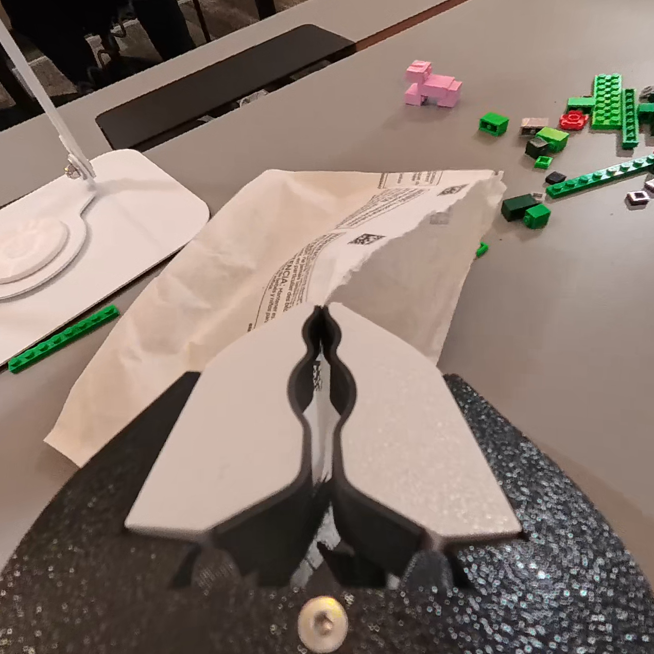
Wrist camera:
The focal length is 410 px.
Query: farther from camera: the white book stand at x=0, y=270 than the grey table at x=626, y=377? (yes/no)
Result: yes
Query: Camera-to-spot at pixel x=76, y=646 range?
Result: 46 mm
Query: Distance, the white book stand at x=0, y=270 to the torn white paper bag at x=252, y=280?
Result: 184 mm
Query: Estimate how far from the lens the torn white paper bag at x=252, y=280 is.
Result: 211 mm
